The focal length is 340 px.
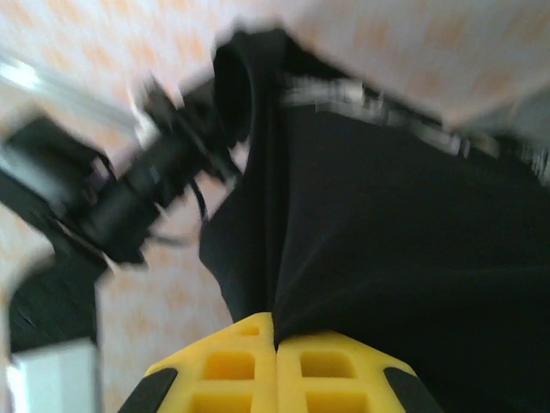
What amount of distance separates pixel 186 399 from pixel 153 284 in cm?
71.6

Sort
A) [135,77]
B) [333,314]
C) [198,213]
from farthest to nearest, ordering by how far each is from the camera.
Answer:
[198,213], [135,77], [333,314]

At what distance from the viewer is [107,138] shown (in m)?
0.730

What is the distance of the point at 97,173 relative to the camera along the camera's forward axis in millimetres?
259

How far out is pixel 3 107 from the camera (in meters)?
0.631

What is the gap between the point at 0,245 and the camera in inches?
21.81

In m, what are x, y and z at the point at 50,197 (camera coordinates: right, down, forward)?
(-0.164, -0.004, 0.239)

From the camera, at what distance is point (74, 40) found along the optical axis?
0.568 m

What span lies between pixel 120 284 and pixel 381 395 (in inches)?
28.27

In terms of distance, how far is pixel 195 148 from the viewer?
275 mm

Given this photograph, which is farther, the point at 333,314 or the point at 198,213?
the point at 198,213

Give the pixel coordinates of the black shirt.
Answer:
(395, 242)

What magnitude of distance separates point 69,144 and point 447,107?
0.540 meters

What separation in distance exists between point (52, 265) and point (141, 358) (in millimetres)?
520

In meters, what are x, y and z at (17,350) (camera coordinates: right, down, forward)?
(-0.178, 0.100, 0.227)

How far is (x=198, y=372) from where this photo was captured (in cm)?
6.3

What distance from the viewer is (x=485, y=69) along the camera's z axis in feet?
1.547

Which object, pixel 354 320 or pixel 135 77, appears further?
pixel 135 77
